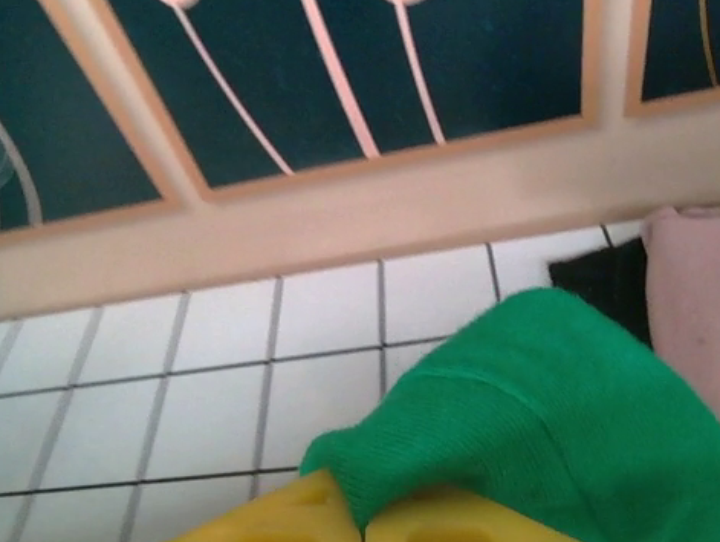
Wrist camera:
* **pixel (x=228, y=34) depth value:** 42 centimeters
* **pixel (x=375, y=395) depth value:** 47 centimeters
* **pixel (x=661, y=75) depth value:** 44 centimeters
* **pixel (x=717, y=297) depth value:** 37 centimeters
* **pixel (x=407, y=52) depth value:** 43 centimeters
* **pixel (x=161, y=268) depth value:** 59 centimeters
